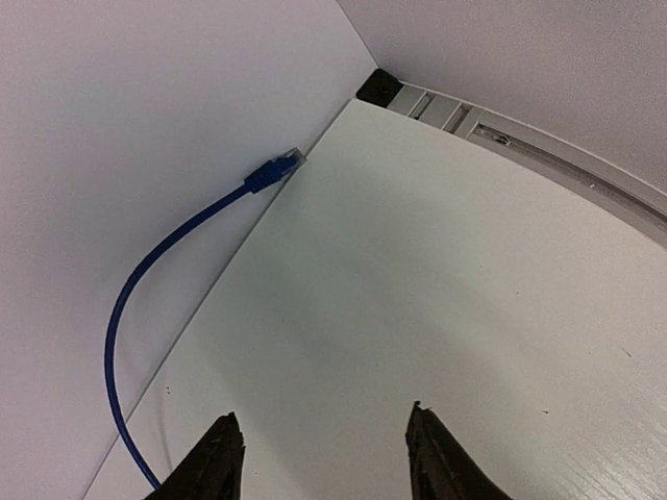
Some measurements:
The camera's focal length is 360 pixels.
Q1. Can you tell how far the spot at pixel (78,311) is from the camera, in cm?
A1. approximately 19.0 cm

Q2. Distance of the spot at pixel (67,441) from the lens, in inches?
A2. approximately 8.8 in

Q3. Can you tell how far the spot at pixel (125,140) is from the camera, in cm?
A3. approximately 16.3 cm

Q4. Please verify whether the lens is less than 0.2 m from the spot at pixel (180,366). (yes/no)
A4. no

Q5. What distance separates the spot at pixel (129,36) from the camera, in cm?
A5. approximately 13.5 cm

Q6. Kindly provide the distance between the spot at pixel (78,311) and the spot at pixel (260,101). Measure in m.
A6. approximately 0.176 m

